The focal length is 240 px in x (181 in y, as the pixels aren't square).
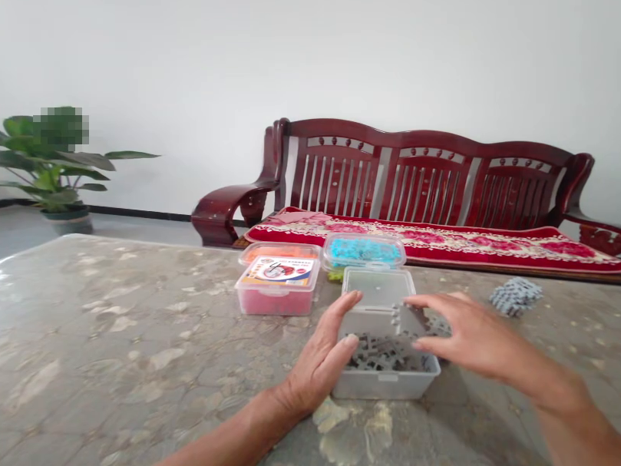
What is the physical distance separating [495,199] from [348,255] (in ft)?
3.960

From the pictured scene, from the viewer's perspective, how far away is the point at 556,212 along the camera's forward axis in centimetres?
110.3

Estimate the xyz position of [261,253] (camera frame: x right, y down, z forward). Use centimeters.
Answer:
(-10.1, 5.5, 57.2)

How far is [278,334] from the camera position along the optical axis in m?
0.417

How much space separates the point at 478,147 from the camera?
42.00 inches

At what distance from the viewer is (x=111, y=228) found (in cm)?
200.2

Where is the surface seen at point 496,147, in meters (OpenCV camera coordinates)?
(0.978, -0.603, 1.057)

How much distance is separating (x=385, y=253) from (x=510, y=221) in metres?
1.220

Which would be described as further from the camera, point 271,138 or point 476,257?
point 271,138

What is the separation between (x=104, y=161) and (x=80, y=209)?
594mm

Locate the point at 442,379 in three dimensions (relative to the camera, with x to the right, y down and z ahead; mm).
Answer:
(182, 270, 326)

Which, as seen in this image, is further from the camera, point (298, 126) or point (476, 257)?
point (298, 126)

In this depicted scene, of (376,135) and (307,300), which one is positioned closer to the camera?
(307,300)

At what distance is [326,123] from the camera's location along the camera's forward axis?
1.202 meters

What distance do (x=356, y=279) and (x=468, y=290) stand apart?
0.931 ft

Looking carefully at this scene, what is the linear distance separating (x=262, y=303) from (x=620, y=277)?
1.337 m

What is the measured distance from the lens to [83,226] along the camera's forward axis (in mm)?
1789

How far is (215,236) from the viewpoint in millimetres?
959

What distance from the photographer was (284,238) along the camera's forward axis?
0.977m

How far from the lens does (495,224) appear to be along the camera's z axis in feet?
3.948

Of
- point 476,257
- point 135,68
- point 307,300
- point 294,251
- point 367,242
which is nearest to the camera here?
point 307,300

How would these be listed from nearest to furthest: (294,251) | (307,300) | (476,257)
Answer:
(307,300) < (294,251) < (476,257)

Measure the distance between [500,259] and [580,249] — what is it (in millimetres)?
594
